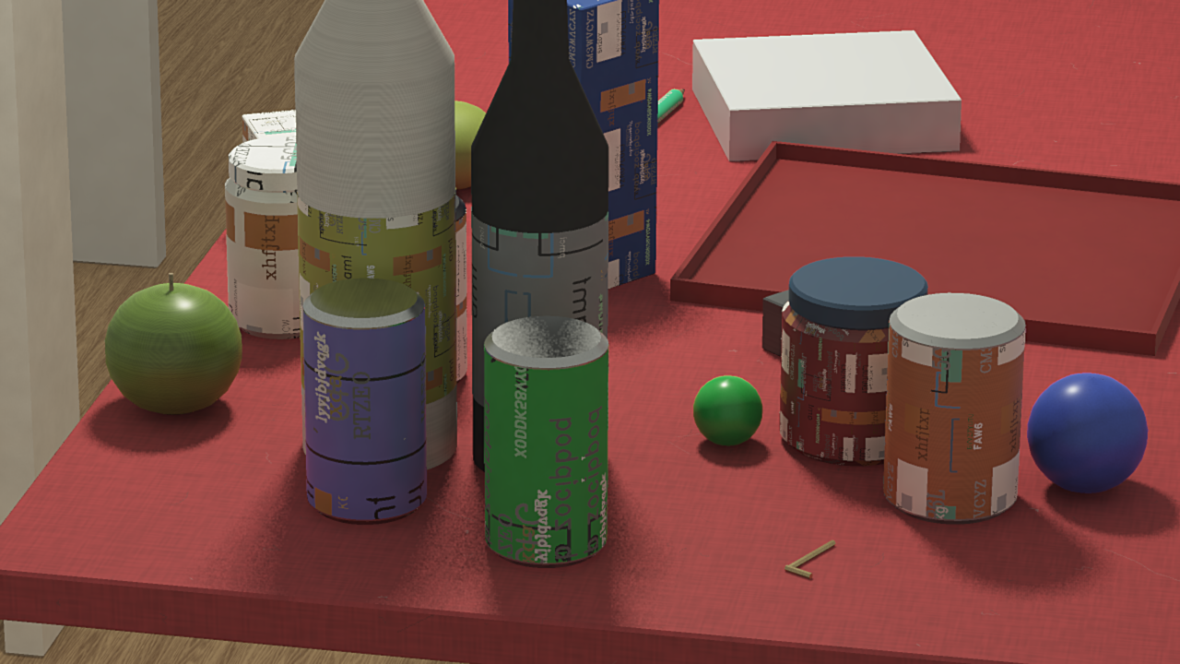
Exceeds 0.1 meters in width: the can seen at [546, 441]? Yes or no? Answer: no
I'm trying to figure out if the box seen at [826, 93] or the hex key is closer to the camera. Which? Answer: the hex key
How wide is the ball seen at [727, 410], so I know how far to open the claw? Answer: 0.04 meters
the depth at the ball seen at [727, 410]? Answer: 2.40 meters
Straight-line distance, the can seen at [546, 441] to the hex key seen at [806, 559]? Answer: 0.16 meters
